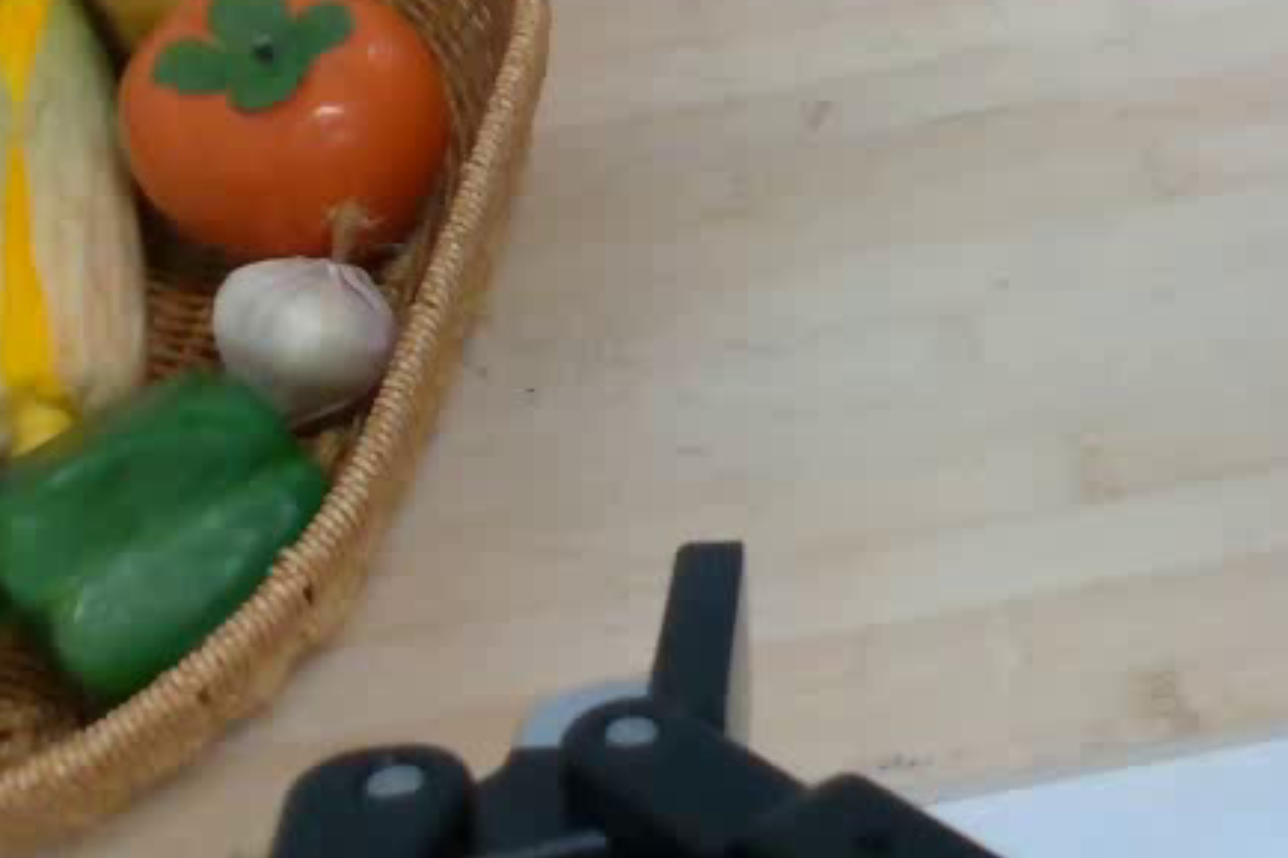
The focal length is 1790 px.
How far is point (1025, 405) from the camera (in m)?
0.52
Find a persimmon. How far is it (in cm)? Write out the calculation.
Pixel: (280, 120)
Edges: (123, 129), (448, 99)
Span in pixels = sqrt((448 - 123)**2 + (129 - 99)**2) = 326 px
Actual span ~ 8.9 cm
Depth = focal length * actual span / span in pixels = 1790 * 8.9 / 326 = 48.9 cm
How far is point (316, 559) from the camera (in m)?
0.44
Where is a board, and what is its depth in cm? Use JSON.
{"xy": [992, 265], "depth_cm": 54.7}
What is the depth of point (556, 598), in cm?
48.9
